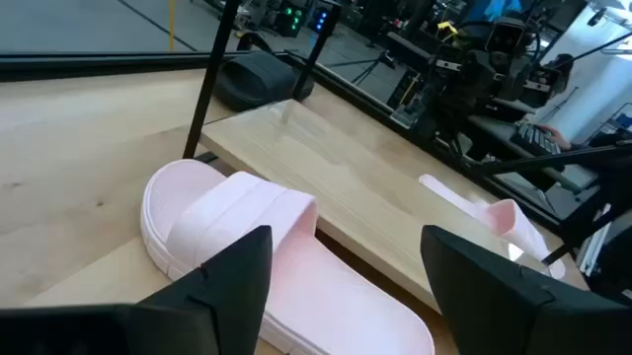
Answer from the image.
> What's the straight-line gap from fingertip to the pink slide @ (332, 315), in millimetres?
The fingertips are 134 millimetres from the pink slide @ (332, 315).
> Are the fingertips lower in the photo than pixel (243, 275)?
No.
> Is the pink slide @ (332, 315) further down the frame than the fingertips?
Yes.
